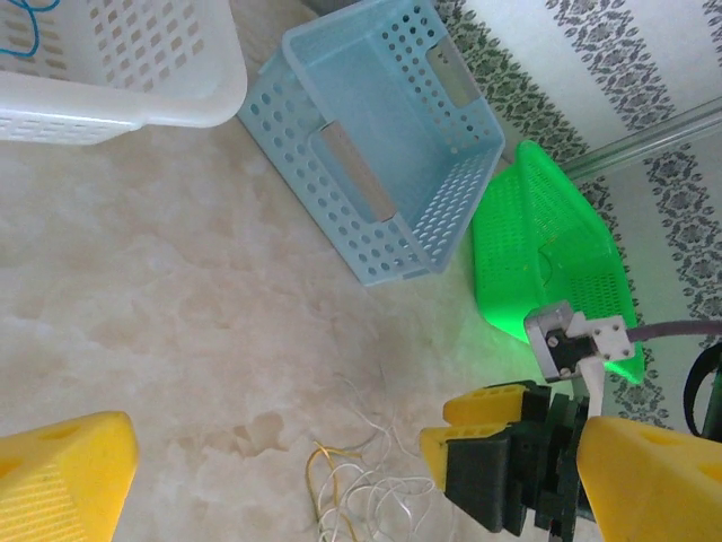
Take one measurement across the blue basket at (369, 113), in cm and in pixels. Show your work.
Actual size ≈ 21.0 cm
Edges: (308, 23), (461, 235)
Apparent size = sqrt((461 - 308)^2 + (235 - 23)^2) = 261 px
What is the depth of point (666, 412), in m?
0.679
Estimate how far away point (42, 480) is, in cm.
6.8
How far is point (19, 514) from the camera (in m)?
0.064
